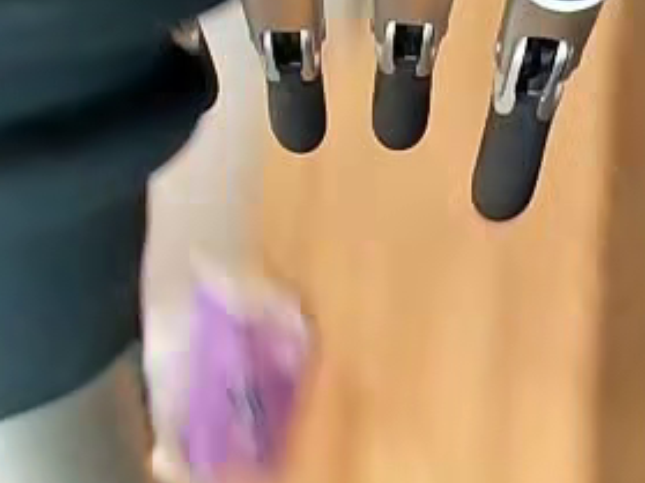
### Which is nearest the camera out of pixel x=26, y=15 and pixel x=156, y=160?
Pixel x=26, y=15.

### What's the extra depth of pixel x=19, y=285 beyond pixel x=123, y=33? A rough figure will do.
27 millimetres.

### Estimate the camera's range to pixel x=144, y=149. A rough figure will do.
71 millimetres.

### Quick one: depth of pixel x=47, y=206? A rough figure will do.
65 millimetres.

### How distant is pixel x=123, y=33 from pixel x=47, y=206? A rough figure will do.
18 millimetres.

### Tell me the distance between the camera and pixel x=105, y=158. A rough figure will do.
64 millimetres.

